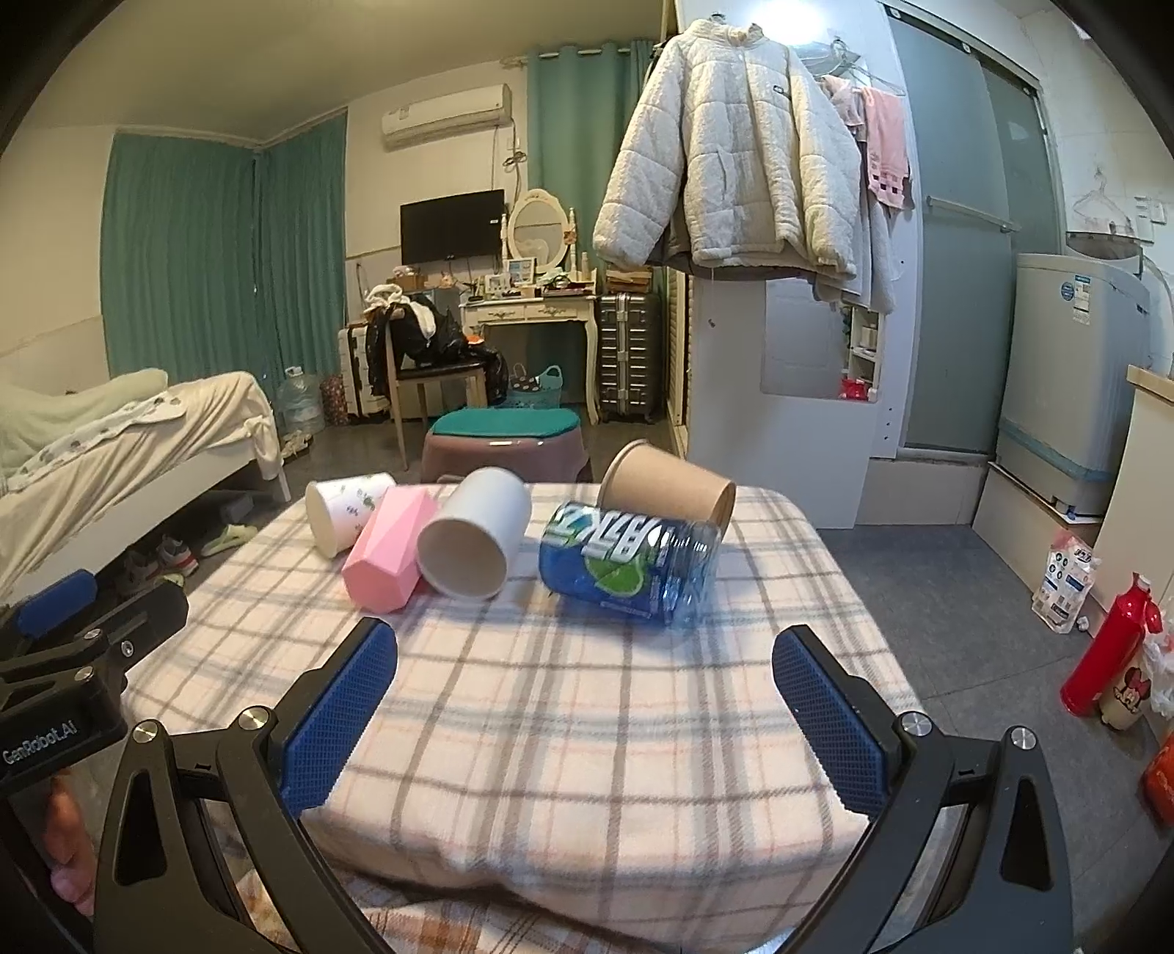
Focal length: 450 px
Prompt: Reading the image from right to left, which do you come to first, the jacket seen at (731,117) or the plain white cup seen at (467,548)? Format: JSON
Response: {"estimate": "the jacket"}

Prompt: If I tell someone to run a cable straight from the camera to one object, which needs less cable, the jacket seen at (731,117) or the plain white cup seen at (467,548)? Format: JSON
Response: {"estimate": "the plain white cup"}

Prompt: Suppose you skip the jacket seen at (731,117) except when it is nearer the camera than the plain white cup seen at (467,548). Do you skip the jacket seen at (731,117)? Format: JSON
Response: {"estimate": "yes"}

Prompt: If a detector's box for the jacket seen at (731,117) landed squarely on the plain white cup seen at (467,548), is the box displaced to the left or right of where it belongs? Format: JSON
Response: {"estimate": "left"}

